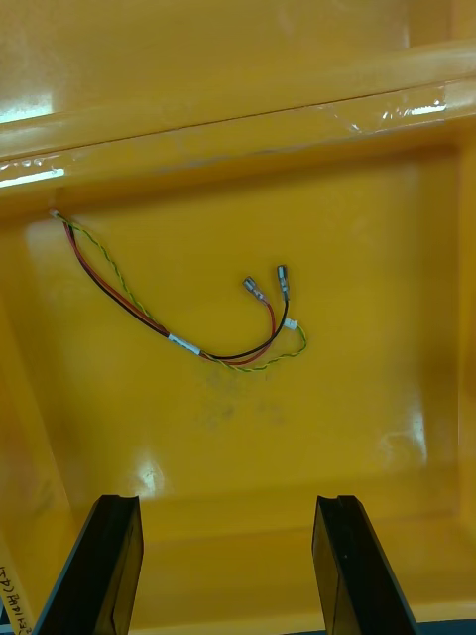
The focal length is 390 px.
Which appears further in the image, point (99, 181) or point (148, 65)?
point (148, 65)

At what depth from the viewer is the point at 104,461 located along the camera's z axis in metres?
0.293

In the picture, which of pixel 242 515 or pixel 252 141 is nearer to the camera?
pixel 252 141

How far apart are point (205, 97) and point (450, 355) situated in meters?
0.223

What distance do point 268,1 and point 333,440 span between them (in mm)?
277

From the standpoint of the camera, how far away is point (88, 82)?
8.81 inches

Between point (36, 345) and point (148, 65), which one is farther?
point (36, 345)

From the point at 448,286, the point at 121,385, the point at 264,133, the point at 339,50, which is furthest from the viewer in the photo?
the point at 121,385

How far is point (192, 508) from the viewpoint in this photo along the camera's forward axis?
30.2 cm

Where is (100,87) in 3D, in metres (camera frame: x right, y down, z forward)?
(-0.075, -0.133, 0.224)

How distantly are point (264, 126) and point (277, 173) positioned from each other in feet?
0.223

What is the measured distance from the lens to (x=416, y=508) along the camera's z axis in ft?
0.981

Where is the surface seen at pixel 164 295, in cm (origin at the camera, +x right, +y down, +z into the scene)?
(-4.3, -1.4, 25.7)

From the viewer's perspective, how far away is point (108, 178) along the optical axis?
0.586 feet

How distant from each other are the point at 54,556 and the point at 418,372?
287mm

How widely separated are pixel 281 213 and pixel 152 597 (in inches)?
10.98

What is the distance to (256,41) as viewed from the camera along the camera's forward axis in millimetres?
217

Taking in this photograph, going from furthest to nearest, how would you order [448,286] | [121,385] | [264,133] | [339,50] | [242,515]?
[242,515], [121,385], [448,286], [339,50], [264,133]

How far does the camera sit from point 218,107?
167 mm

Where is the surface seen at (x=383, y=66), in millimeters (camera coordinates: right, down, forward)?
(64, -104, 162)

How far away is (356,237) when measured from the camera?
0.245m

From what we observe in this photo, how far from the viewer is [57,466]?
0.295m

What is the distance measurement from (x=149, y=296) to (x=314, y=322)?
0.111 metres
